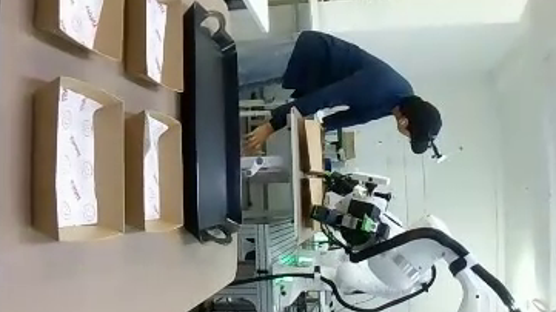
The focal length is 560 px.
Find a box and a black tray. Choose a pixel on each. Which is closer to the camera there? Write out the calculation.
Box: pixel (108, 120), depth ≈ 58.8 cm
Black tray: pixel (217, 62), depth ≈ 102.1 cm
Compare the depths: 58.8 < 102.1
Answer: box
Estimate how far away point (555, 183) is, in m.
3.730
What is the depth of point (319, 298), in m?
3.090
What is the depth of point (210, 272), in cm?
100.0
